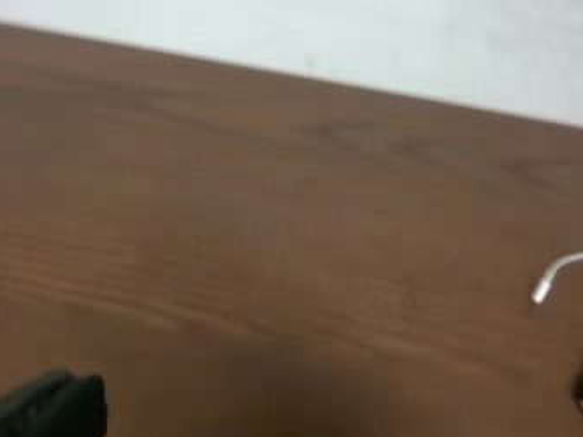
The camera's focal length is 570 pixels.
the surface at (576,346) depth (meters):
0.397
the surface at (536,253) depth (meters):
0.463
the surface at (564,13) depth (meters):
0.531
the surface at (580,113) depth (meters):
0.599
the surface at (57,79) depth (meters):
0.587
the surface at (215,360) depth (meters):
0.375
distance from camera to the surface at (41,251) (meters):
0.429
